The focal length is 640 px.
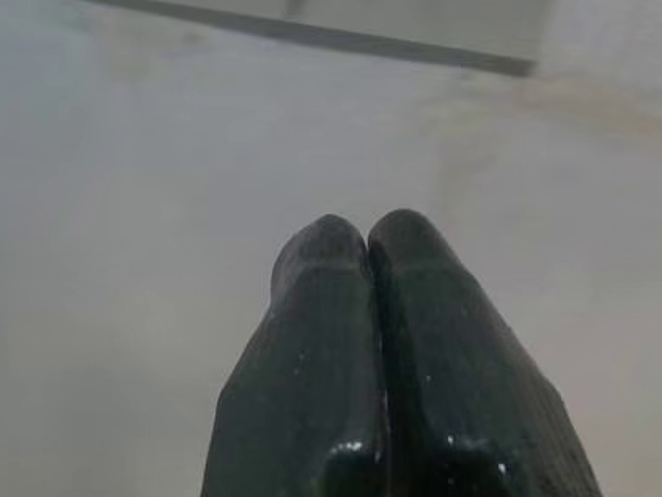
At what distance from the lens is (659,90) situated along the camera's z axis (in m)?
0.352

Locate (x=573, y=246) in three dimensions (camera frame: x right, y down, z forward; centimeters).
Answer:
(15.1, -0.2, 40.3)

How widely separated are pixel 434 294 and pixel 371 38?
0.330 metres

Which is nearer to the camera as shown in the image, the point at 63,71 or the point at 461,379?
the point at 461,379

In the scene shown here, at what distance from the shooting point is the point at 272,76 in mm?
405

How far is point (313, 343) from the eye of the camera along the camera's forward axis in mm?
66

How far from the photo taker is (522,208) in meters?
0.401

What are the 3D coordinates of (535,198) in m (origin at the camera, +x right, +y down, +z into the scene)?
(0.126, -0.031, 0.396)

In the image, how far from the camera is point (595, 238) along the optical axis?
398mm

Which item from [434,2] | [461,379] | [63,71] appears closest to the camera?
[461,379]

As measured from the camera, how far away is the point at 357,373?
0.064 metres

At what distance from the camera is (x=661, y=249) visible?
391 millimetres

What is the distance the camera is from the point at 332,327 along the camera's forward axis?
0.224 feet

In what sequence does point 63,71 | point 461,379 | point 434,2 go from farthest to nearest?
point 63,71
point 434,2
point 461,379

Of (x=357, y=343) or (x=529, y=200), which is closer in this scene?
(x=357, y=343)

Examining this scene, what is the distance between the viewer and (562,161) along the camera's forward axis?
382 millimetres

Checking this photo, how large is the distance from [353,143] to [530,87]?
114 mm

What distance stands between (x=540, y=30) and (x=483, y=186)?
0.099 meters

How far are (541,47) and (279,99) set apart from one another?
0.164 m

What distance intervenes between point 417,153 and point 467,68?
0.202 feet

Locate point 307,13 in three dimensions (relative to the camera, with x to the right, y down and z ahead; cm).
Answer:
(-1.4, -14.4, 37.9)

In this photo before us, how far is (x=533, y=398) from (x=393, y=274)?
2.1 cm
